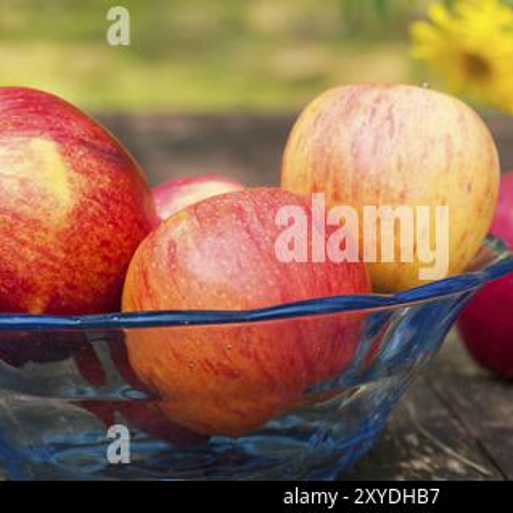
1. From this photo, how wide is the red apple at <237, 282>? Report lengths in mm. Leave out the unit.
68
